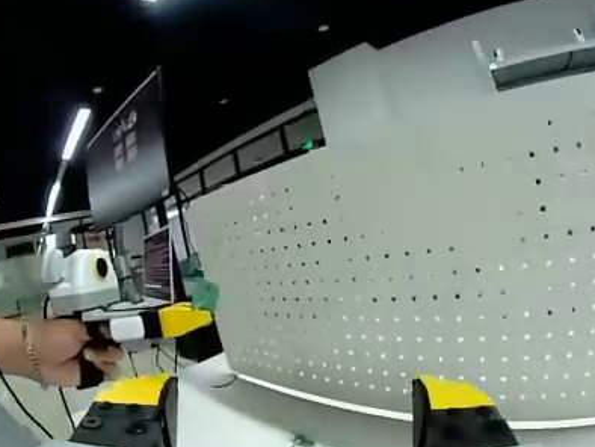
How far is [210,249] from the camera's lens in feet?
1.918

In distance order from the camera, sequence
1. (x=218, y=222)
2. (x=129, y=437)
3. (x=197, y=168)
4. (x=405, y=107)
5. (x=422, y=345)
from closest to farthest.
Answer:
(x=129, y=437), (x=422, y=345), (x=218, y=222), (x=405, y=107), (x=197, y=168)

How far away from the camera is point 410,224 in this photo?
33.2 cm

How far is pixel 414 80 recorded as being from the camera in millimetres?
2607

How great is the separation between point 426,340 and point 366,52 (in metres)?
2.973

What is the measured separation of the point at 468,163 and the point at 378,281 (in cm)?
17.1

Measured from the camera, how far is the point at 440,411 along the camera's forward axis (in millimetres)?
75

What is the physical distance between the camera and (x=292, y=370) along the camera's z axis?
48.7 cm

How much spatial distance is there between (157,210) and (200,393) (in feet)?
2.297

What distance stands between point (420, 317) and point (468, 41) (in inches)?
113.16

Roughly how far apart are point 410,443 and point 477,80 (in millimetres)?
2806

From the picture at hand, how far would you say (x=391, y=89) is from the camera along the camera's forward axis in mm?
2764

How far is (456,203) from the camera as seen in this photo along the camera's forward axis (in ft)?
0.967

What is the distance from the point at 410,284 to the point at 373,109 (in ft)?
8.770

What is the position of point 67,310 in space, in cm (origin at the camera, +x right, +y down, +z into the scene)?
(-23.2, 8.7, 25.2)

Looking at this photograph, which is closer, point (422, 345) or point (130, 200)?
point (422, 345)

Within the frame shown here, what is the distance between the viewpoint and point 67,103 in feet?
8.305

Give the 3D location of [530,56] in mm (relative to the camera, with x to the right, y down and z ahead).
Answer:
(1557, -1115, 1481)

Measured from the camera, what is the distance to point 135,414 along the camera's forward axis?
0.075 metres

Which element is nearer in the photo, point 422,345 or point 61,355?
point 61,355

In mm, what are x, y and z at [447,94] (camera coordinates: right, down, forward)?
(1326, -1140, 2431)

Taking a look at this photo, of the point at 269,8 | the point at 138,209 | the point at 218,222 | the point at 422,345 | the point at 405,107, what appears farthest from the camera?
the point at 405,107

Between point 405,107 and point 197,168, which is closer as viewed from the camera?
point 405,107
